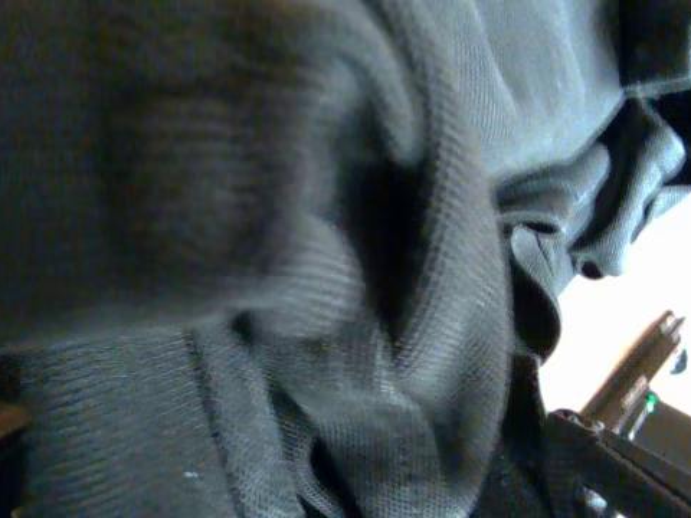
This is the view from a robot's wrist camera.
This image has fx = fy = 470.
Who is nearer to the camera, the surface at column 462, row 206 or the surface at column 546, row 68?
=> the surface at column 462, row 206
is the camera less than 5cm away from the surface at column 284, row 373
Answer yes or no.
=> no
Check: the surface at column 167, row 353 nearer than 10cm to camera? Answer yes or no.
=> yes
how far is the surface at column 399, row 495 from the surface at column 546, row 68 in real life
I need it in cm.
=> 9.8cm
